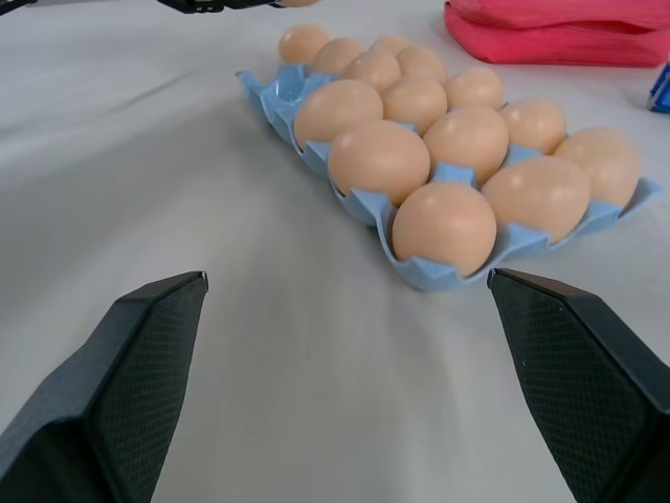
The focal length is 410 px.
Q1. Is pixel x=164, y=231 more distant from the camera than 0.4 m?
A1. No.

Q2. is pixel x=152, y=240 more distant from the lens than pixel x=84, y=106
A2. No.

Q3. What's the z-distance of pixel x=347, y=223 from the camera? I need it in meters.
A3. 0.217 m.

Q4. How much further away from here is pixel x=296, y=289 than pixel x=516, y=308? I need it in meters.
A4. 0.089 m.

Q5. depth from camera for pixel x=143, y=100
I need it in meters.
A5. 0.327 m.

